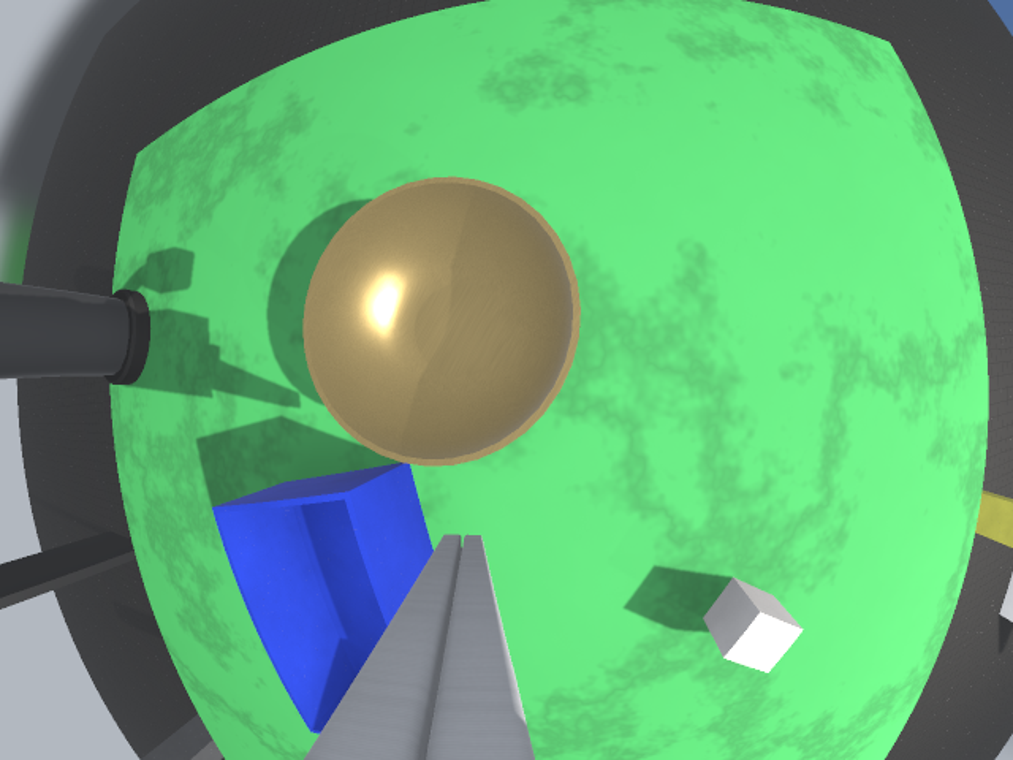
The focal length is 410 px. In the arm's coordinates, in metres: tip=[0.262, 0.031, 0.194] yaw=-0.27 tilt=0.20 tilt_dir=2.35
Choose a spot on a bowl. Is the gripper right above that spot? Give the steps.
Bowl: pixel (442, 322)
Going straight down, the gripper lands at: (511, 469)
Error right in the image ≈ -0.037 m
Error up in the image ≈ 0.079 m
Image right, in the arm's axes = (cos(yaw), sin(yaw)) = (cos(-0.27), sin(-0.27)) = (0.964, -0.267)
Image up, in the arm's axes = (-sin(yaw), cos(yaw)) = (0.267, 0.964)
Move = error right × image right + error up × image up = -0.037 × (0.964, -0.267) + 0.079 × (0.267, 0.964) = (-0.015, 0.086) m
Target = tip + move = (0.262, 0.031) + (-0.015, 0.086) = (0.247, 0.117) m
Distance to move = √((-0.015)² + 0.086²) = 0.087 m
Lined up (within 0.02 m)? 0.087 ≥ 0.02, so no
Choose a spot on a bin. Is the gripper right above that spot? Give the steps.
Bin: pixel (325, 573)
Going straight down, the gripper lands at: (511, 469)
Error right in the image ≈ -0.124 m
Error up in the image ≈ -0.082 m
Image right, in the arm's axes = (cos(yaw), sin(yaw)) = (cos(-0.27), sin(-0.27)) = (0.964, -0.267)
Image up, in the arm's axes = (-sin(yaw), cos(yaw)) = (0.267, 0.964)
Move = error right × image right + error up × image up = -0.124 × (0.964, -0.267) + (-0.082) × (0.267, 0.964) = (-0.141, -0.046) m
Target = tip + move = (0.262, 0.031) + (-0.141, -0.046) = (0.121, -0.015) m
Distance to move = √((-0.141)² + (-0.046)²) = 0.148 m
Lined up (within 0.02 m)? 0.148 ≥ 0.02, so no
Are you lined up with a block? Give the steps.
Block: pixel (751, 626)
Going straight down, the gripper lands at: (511, 469)
Error right in the image ≈ 0.131 m
Error up in the image ≈ -0.076 m
Image right, in the arm's axes = (cos(yaw), sin(yaw)) = (cos(-0.27), sin(-0.27)) = (0.964, -0.267)
Image up, in the arm's axes = (-sin(yaw), cos(yaw)) = (0.267, 0.964)
Move = error right × image right + error up × image up = 0.131 × (0.964, -0.267) + (-0.076) × (0.267, 0.964) = (0.106, -0.108) m
Target = tip + move = (0.262, 0.031) + (0.106, -0.108) = (0.368, -0.077) m
Distance to move = √(0.106² + (-0.108)²) = 0.151 m
Lined up (within 0.02 m)? 0.151 ≥ 0.02, so no
